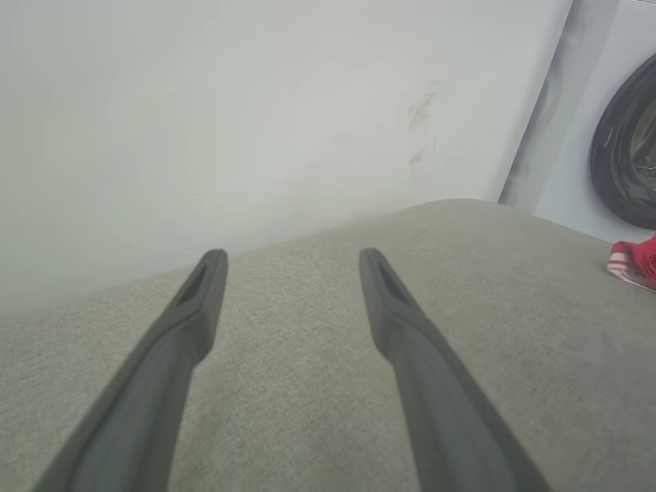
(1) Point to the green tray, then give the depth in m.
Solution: I don't see any green tray in this image.
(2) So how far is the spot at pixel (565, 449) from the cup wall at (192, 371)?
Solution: This photo doesn't show any cup wall.
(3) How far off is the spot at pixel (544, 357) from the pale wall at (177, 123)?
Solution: 0.405m
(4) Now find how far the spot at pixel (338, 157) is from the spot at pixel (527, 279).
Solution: 0.338m
